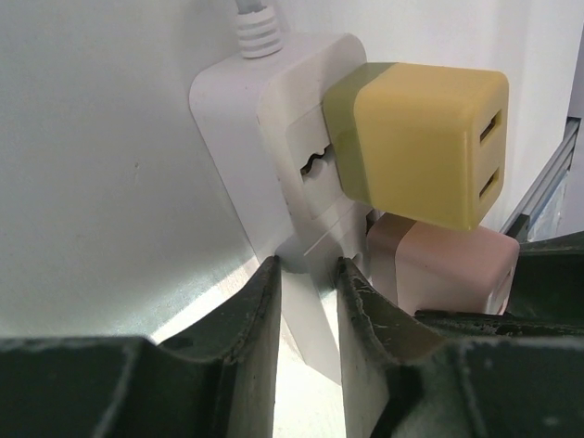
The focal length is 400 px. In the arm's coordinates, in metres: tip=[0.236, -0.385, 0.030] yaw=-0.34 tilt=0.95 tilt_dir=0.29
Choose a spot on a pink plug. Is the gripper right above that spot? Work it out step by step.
Pink plug: at (447, 266)
Spot straight below the gripper: (273, 249)
Error right in the image ~ 0.013 m
Error up in the image ~ 0.010 m (measured parallel to the ground, though from here the point appears below the landing spot)
Image right, in the arm's axes = (cos(yaw), sin(yaw)) = (cos(-0.34), sin(-0.34)) = (0.943, -0.333)
Image up, in the arm's axes = (-sin(yaw), cos(yaw)) = (0.333, 0.943)
Move = error right * image right + error up * image up = 0.013 * (0.943, -0.333) + 0.010 * (0.333, 0.943) = (0.016, 0.005) m
Goal = tip + move = (0.236, -0.385) + (0.016, 0.005) = (0.252, -0.380) m
Distance to move = sqrt(0.016**2 + 0.005**2) = 0.017 m
Lined up (within 0.02 m)? 0.017 < 0.02, so yes
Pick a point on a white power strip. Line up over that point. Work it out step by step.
White power strip: at (243, 113)
Spot straight below the gripper: (273, 249)
Error right in the image ~ -0.030 m
Error up in the image ~ 0.058 m
Image right, in the arm's axes = (cos(yaw), sin(yaw)) = (cos(-0.34), sin(-0.34)) = (0.943, -0.333)
Image up, in the arm's axes = (-sin(yaw), cos(yaw)) = (0.333, 0.943)
Move = error right * image right + error up * image up = -0.030 * (0.943, -0.333) + 0.058 * (0.333, 0.943) = (-0.009, 0.065) m
Goal = tip + move = (0.236, -0.385) + (-0.009, 0.065) = (0.227, -0.320) m
Distance to move = sqrt((-0.009)**2 + 0.065**2) = 0.066 m
Lined up to begin with (within 0.02 m)? 0.066 >= 0.02, so no
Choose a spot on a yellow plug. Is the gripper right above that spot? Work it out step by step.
Yellow plug: at (419, 140)
Spot straight below the gripper: (273, 249)
Error right in the image ~ -0.005 m (measured parallel to the ground, though from here the point appears right of the landing spot)
Error up in the image ~ 0.052 m
Image right, in the arm's axes = (cos(yaw), sin(yaw)) = (cos(-0.34), sin(-0.34)) = (0.943, -0.333)
Image up, in the arm's axes = (-sin(yaw), cos(yaw)) = (0.333, 0.943)
Move = error right * image right + error up * image up = -0.005 * (0.943, -0.333) + 0.052 * (0.333, 0.943) = (0.013, 0.051) m
Goal = tip + move = (0.236, -0.385) + (0.013, 0.051) = (0.249, -0.334) m
Distance to move = sqrt(0.013**2 + 0.051**2) = 0.053 m
Lined up (within 0.02 m)? 0.053 >= 0.02, so no
